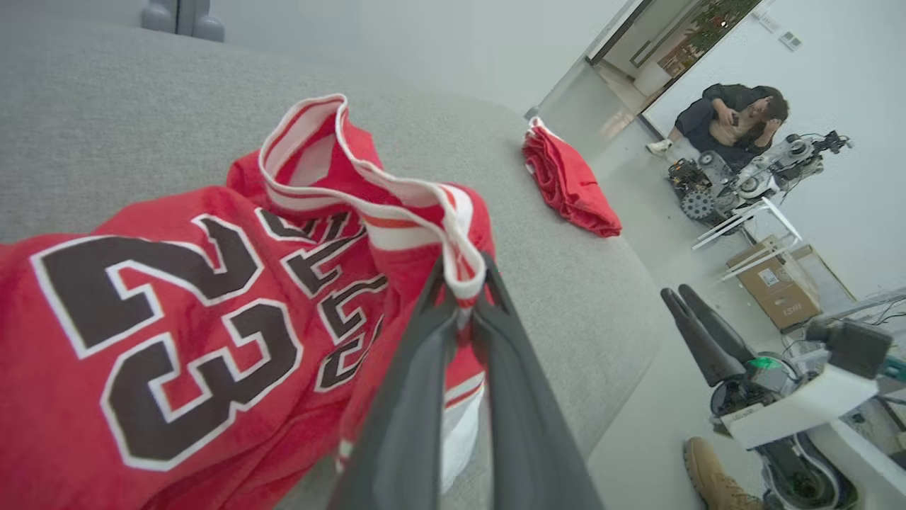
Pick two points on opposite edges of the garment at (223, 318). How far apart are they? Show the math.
Actual size ≈ 14.5 cm
Edges: (165, 197), (300, 476)
Apparent size = sqrt((300 - 165)^2 + (476 - 197)^2) = 310 px
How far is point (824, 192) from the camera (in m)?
2.60
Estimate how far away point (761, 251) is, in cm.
222.7
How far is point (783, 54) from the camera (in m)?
2.77
